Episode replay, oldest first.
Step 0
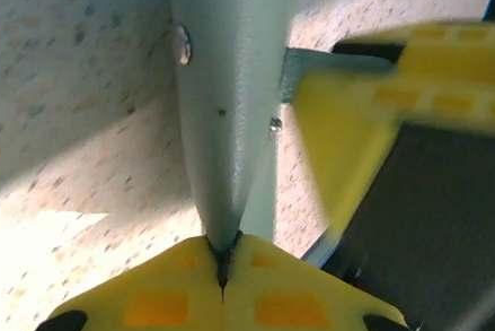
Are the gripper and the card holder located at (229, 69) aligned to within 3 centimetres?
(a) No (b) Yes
a
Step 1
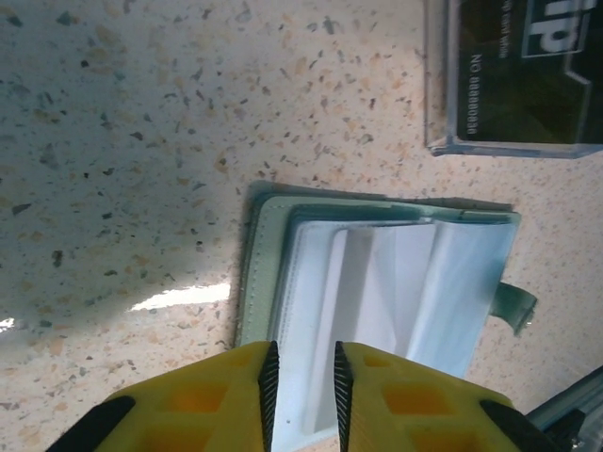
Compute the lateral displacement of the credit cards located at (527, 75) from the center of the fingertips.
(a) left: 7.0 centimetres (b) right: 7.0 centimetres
b
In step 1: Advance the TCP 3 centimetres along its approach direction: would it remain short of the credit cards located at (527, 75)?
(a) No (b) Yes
b
